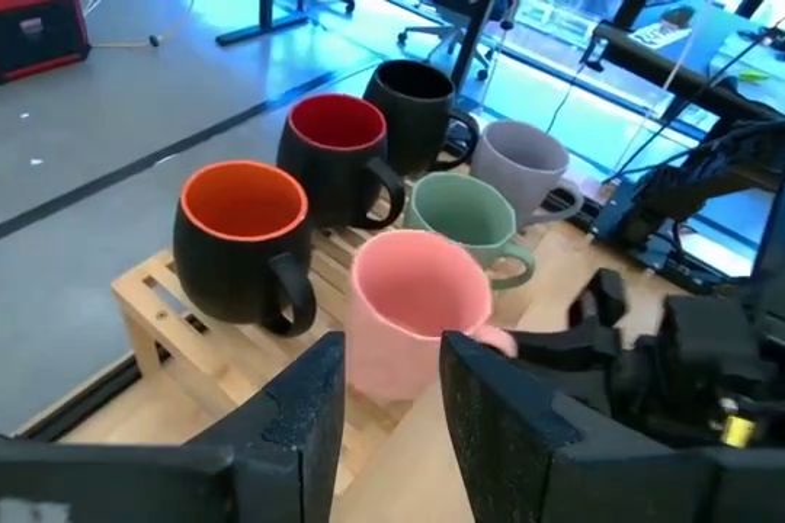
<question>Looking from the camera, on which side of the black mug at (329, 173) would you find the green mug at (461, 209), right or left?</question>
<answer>right</answer>
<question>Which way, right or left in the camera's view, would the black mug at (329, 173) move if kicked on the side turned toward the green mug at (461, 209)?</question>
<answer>left</answer>
